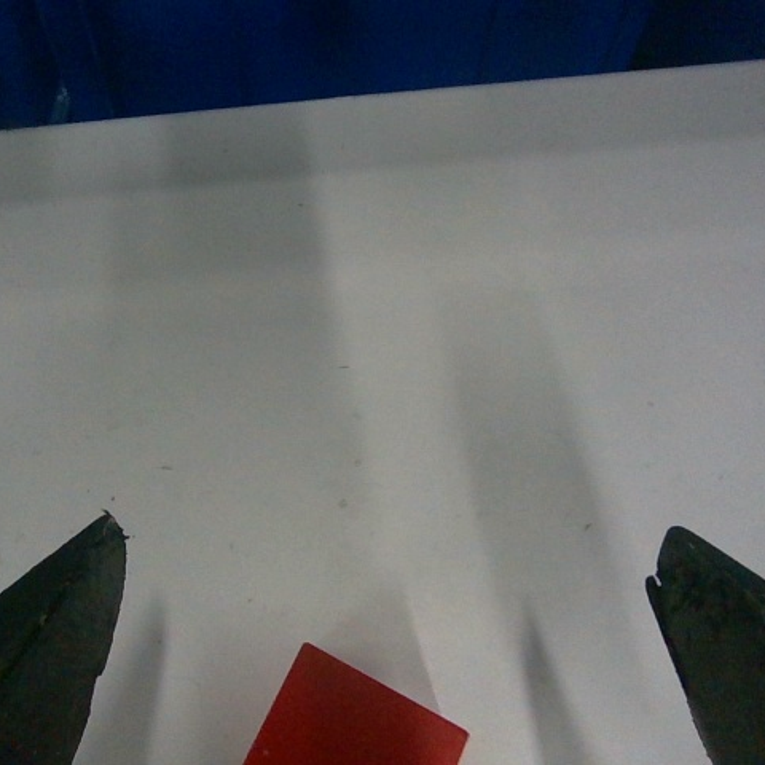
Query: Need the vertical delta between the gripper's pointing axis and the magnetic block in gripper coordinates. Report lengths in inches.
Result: down by 1.4 in
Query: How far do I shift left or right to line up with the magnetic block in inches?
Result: left by 0.2 in
